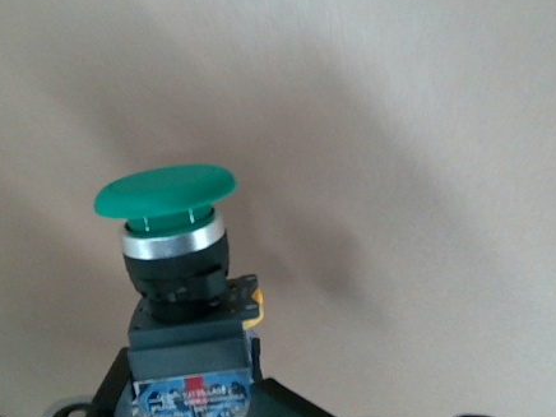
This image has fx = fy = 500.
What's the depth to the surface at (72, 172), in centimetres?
about 21.0 centimetres
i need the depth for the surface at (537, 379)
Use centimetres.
about 24.1 centimetres
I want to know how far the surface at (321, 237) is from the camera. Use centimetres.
about 21.9 centimetres
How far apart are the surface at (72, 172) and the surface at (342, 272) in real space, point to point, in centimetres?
about 12.8 centimetres
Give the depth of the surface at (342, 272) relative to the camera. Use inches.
about 8.8 inches
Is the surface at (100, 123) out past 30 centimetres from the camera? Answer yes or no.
no
